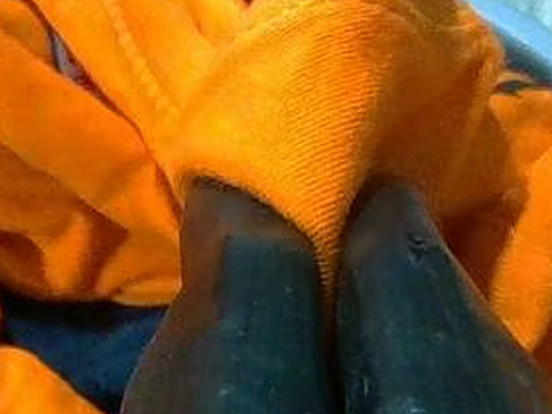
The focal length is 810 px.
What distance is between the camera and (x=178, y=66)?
152 mm

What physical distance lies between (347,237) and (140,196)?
0.255 feet

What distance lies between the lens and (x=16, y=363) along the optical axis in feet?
0.453

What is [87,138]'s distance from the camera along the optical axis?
145 mm

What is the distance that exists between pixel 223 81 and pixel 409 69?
0.021m

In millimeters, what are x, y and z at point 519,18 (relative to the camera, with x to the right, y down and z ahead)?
(79, -61, 261)

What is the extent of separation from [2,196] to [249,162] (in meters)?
0.084

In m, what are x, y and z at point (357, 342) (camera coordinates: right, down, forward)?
(0.007, 0.011, 0.066)

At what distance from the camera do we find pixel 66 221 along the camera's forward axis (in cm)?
15.4

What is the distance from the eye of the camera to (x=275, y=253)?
7.2 centimetres

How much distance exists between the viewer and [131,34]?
0.498 ft

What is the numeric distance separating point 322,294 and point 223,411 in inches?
0.68

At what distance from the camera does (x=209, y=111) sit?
0.291 feet

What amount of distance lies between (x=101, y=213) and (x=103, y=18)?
0.037m

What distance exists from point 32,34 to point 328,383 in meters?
0.110

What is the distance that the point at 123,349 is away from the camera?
0.506 ft

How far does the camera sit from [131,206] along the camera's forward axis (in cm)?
14.9

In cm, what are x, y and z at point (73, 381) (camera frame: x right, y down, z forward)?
(-3.7, 3.2, 14.8)
